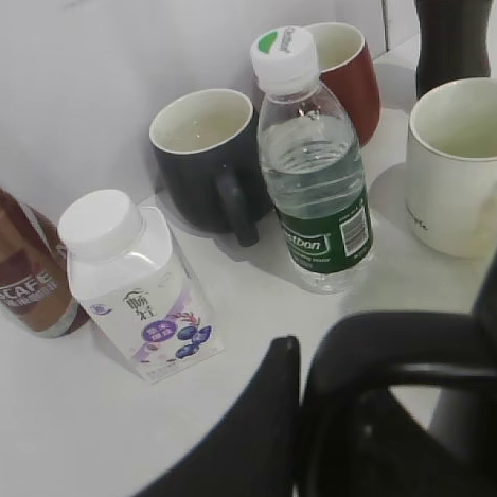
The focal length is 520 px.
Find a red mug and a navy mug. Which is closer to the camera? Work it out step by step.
Red mug: at (344, 74), depth ≈ 40.9 cm
Navy mug: at (205, 154), depth ≈ 35.3 cm
Depths: 35.3 < 40.9
Answer: navy mug
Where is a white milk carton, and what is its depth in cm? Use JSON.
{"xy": [138, 280], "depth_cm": 27.6}
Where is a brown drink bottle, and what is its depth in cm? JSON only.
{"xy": [11, 266], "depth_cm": 32.3}
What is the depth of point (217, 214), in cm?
38.4
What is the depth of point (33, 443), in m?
0.324
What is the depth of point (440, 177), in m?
0.319
